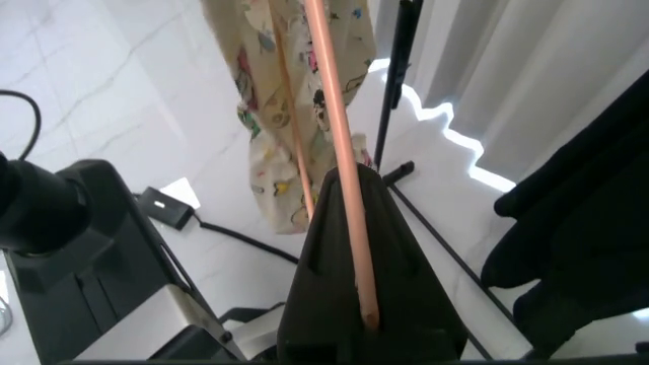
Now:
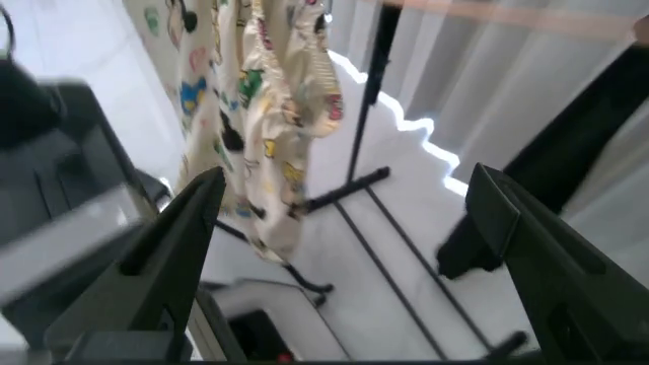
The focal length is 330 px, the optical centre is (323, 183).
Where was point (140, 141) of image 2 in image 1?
[159, 160]
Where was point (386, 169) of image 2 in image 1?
[410, 165]
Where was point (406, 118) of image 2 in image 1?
[424, 106]
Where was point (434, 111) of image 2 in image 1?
[453, 95]
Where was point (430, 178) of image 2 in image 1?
[455, 170]
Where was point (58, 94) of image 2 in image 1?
[81, 182]
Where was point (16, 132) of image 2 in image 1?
[50, 237]
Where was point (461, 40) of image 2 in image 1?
[481, 21]
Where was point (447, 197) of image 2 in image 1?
[476, 188]
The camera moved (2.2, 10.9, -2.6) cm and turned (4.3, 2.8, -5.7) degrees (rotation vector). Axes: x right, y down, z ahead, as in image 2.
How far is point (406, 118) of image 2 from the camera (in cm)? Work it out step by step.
Same point in image 1: (424, 106)
Lens distortion: small
Without the rotation = (424, 106) rotated by (-4.3, -2.8, 5.7) degrees = (411, 142)
Disparity in y = 142 − 118 = 24 px
Pixels from centre = 142 − 183 = -41 px
Depth = (focal length × move down − pixels from centre × move ahead) / disparity = (330 × 10.9 − (-41) × (-2.6)) / 24 = (3597 − 106.6) / 24 = 3490.4 / 24 = 145.4 cm
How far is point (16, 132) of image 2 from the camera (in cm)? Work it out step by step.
Same point in image 1: (50, 237)
Lens distortion: too large to triangulate
Estimated depth ≈ 35.3 cm
